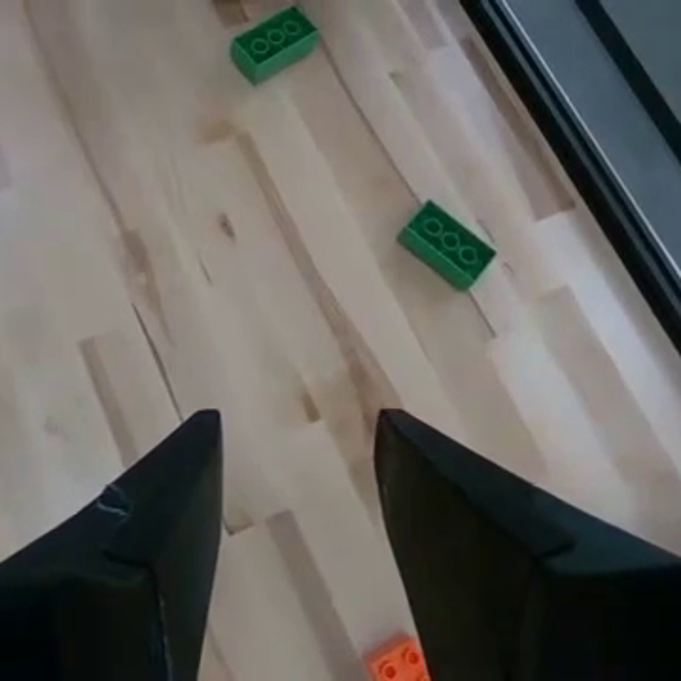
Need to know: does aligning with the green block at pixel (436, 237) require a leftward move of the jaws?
Nope
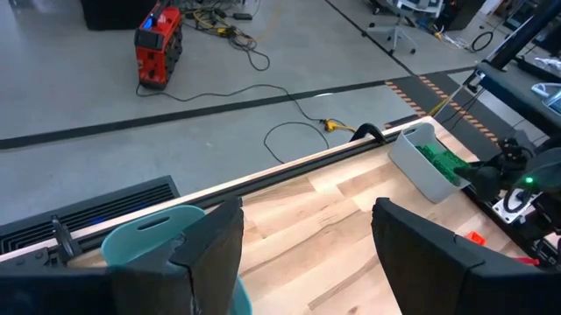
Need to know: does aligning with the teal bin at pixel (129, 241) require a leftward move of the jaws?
Yep
